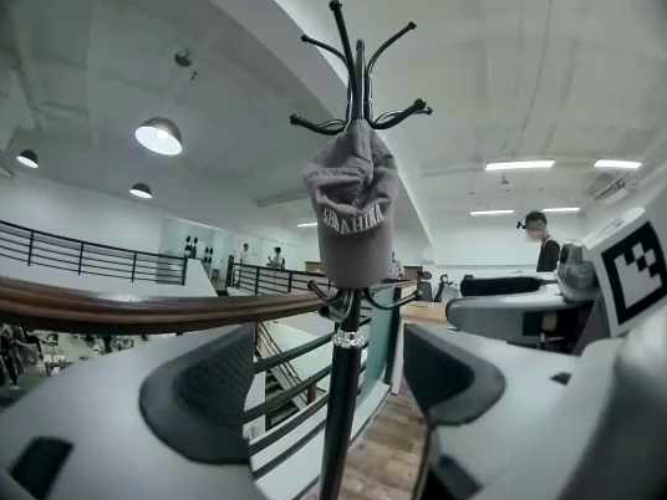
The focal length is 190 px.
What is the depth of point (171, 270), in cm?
442.9
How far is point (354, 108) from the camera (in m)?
0.326
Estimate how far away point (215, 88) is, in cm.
204.2
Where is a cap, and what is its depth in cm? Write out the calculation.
Location: (354, 178)
Endpoints: (316, 212), (395, 197)
Apparent size = √((395 - 316)² + (212 - 197)²) = 80 px
Actual size ≈ 10.5 cm
Depth = focal length · actual size / apparent size = 190 · 10.5 / 80 = 24.9 cm
